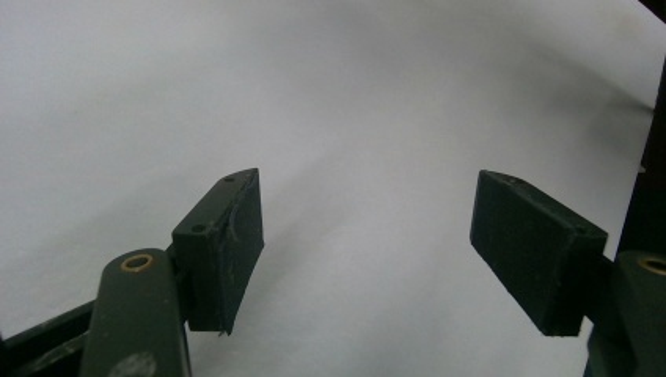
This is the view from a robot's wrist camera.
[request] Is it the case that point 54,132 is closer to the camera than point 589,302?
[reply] no
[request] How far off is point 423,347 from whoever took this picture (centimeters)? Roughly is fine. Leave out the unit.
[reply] 15
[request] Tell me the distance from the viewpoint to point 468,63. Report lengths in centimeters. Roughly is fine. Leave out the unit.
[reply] 25
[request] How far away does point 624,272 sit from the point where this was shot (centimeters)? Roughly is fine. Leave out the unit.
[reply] 6
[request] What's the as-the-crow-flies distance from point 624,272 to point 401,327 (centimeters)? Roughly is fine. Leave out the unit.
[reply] 10
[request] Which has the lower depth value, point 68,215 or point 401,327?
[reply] point 68,215
